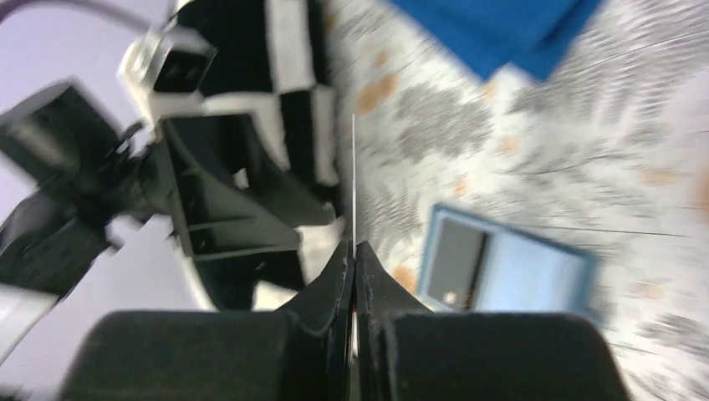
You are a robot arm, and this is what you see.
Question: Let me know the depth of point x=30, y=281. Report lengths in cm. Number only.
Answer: 27.8

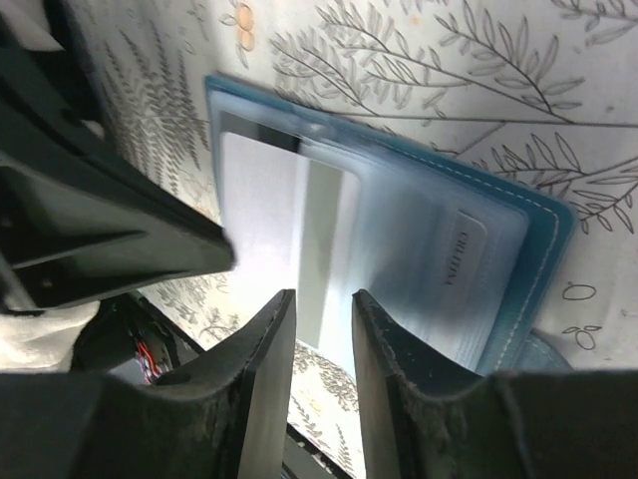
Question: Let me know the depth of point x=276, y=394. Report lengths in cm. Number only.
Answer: 9.7

